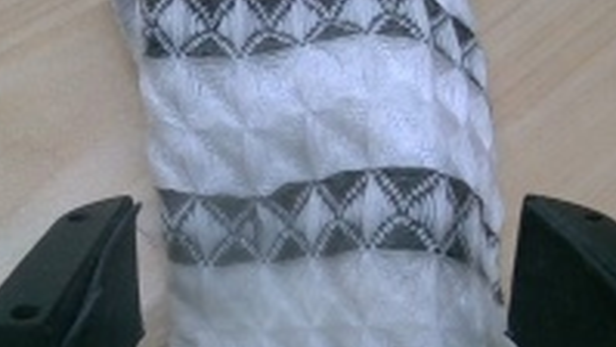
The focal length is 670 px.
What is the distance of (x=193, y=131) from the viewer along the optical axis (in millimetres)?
112

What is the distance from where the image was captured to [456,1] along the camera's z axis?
12.0cm

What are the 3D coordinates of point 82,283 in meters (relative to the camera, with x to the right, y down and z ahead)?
(-0.026, 0.012, 0.074)

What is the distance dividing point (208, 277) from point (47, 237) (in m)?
0.035

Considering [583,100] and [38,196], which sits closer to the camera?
[38,196]

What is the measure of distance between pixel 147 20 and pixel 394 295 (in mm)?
62

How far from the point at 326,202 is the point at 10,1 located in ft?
0.293

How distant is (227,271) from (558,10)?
11.0cm

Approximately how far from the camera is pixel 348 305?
0.104 meters

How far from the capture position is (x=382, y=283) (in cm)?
10.5

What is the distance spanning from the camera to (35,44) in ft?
0.472

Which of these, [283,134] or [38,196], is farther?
[38,196]

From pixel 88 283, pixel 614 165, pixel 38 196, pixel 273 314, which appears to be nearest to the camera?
pixel 88 283

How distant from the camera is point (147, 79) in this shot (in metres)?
0.114

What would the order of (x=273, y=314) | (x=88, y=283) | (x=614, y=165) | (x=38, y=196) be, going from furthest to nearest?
(x=614, y=165), (x=38, y=196), (x=273, y=314), (x=88, y=283)

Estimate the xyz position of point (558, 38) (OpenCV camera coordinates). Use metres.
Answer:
(0.060, -0.032, 0.167)

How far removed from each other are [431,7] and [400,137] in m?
0.026

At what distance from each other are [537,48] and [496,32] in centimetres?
1.0

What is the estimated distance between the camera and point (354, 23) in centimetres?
11.6

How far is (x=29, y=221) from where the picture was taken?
13.0 cm

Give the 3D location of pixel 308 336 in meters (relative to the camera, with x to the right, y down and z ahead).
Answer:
(0.000, 0.025, 0.104)

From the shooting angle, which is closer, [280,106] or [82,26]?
[280,106]

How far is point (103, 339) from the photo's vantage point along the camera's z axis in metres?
0.079
